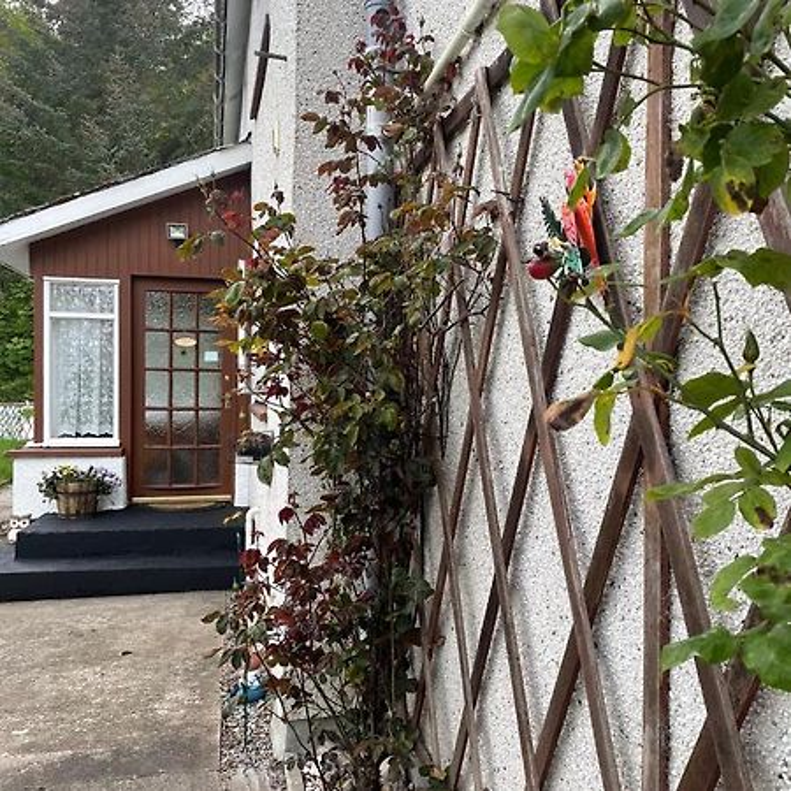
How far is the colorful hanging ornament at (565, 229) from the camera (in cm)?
128.7
